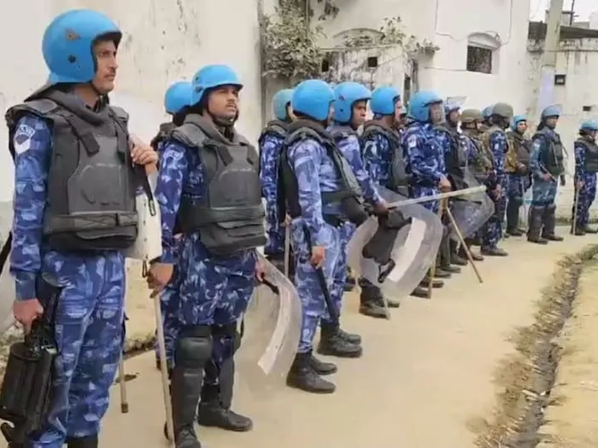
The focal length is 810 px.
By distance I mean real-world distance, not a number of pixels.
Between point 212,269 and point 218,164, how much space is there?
1.63 feet

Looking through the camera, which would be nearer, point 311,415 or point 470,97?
point 311,415

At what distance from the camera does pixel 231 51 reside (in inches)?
431

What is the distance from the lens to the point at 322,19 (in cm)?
1434

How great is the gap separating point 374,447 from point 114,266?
1.82m

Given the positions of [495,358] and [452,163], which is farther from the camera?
[452,163]

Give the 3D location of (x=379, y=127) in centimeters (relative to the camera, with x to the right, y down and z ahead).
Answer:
(74, -88, 741)

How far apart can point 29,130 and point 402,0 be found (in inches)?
479

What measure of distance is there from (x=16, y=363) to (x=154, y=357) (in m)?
2.71

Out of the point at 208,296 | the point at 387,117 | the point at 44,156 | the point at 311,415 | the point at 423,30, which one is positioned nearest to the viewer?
the point at 44,156

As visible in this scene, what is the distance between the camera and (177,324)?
13.2ft

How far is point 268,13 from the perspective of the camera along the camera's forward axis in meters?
12.5

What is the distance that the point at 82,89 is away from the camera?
297 cm

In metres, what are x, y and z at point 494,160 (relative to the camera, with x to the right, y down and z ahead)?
(2.53, -0.83, 10.52)

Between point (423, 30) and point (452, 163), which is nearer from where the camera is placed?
point (452, 163)

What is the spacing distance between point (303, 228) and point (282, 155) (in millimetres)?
457

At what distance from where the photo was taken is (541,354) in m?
6.28

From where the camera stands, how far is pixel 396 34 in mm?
13925

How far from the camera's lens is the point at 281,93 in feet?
22.9

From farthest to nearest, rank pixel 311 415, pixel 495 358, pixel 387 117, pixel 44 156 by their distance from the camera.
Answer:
pixel 387 117
pixel 495 358
pixel 311 415
pixel 44 156

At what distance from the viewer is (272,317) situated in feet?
15.0

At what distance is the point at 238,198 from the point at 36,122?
3.80 ft

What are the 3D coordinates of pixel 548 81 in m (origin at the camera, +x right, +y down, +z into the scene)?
(5.19, -2.96, 16.99)
